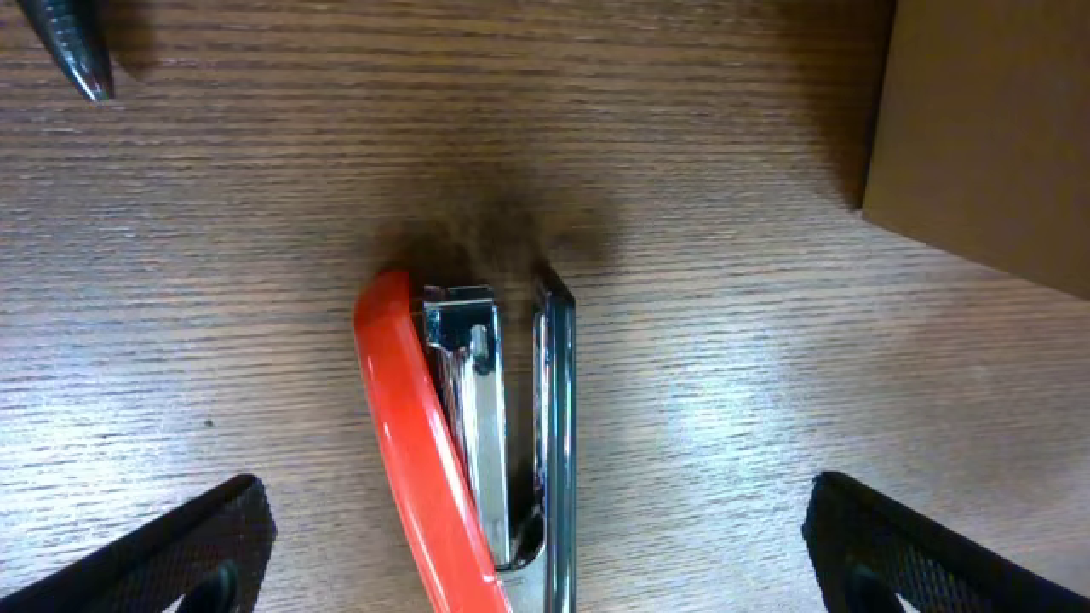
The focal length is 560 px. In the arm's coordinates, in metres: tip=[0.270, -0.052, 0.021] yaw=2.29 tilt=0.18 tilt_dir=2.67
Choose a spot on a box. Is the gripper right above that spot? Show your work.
Box: pixel (988, 137)
Spot straight below the gripper: (521, 417)
Offset right in the image: about 0.078 m
Offset up in the image: about 0.059 m
Image right, in the arm's axes = (cos(yaw), sin(yaw)) = (cos(2.29), sin(2.29)) = (-0.659, 0.752)
Image up, in the arm's axes = (-sin(yaw), cos(yaw)) = (-0.752, -0.659)
Move = offset right * image right + offset up * image up = 0.078 * (-0.659, 0.752) + 0.059 * (-0.752, -0.659) = (-0.096, 0.020) m
Target = tip + move = (0.270, -0.052) + (-0.096, 0.020) = (0.174, -0.032) m
Distance to move = sqrt((-0.096)^2 + 0.020^2) = 0.098 m
Lined up (within 0.02 m)? 0.098 >= 0.02, so no
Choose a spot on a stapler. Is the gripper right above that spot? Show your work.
Stapler: pixel (460, 460)
Spot straight below the gripper: (521, 417)
Offset right in the image: about -0.013 m
Offset up in the image: about -0.004 m
Image right, in the arm's axes = (cos(yaw), sin(yaw)) = (cos(2.29), sin(2.29)) = (-0.659, 0.752)
Image up, in the arm's axes = (-sin(yaw), cos(yaw)) = (-0.752, -0.659)
Move = offset right * image right + offset up * image up = -0.013 * (-0.659, 0.752) + (-0.004) * (-0.752, -0.659) = (0.012, -0.007) m
Target = tip + move = (0.270, -0.052) + (0.012, -0.007) = (0.282, -0.059) m
Distance to move = sqrt(0.012^2 + (-0.007)^2) = 0.014 m
Lined up (within 0.02 m)? 0.014 < 0.02, so yes
